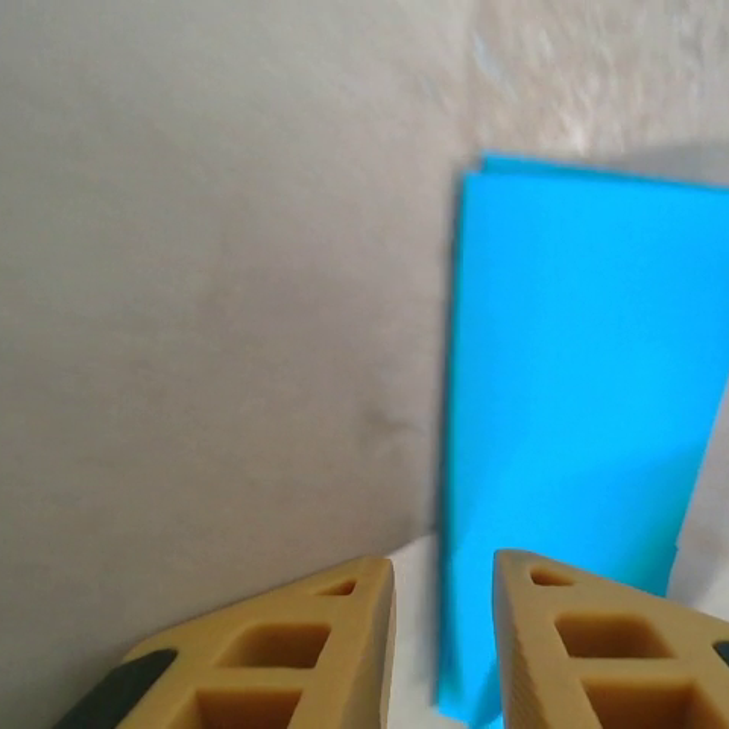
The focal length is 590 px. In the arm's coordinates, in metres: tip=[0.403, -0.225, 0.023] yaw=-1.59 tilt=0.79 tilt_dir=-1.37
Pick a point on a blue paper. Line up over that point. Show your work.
Blue paper: pixel (606, 284)
Going straight down, the gripper lands at: (410, 559)
Gap right in the image ≈ 0.046 m
Gap up in the image ≈ 0.041 m
Image right, in the arm's axes = (cos(yaw), sin(yaw)) = (cos(-1.59), sin(-1.59)) = (-0.019, -1.000)
Image up, in the arm's axes = (-sin(yaw), cos(yaw)) = (1.000, -0.019)
Move = gap right * image right + gap up * image up = 0.046 * (-0.019, -1.000) + 0.041 * (1.000, -0.019) = (0.040, -0.047) m
Target = tip + move = (0.403, -0.225) + (0.040, -0.047) = (0.443, -0.272) m
Length of the move = sqrt(0.040^2 + (-0.047)^2) = 0.062 m
Lined up to begin with (within 0.02 m)? 0.062 >= 0.02, so no
